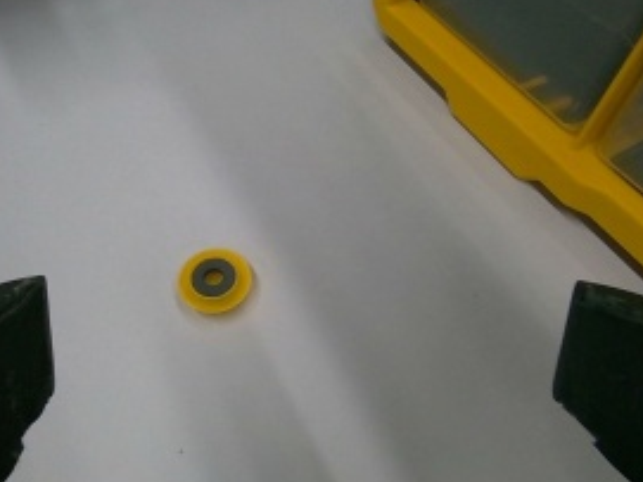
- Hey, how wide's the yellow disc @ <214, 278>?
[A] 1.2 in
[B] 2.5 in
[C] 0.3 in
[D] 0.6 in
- A
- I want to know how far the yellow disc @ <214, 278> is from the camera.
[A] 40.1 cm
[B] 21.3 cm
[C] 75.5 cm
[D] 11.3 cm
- B
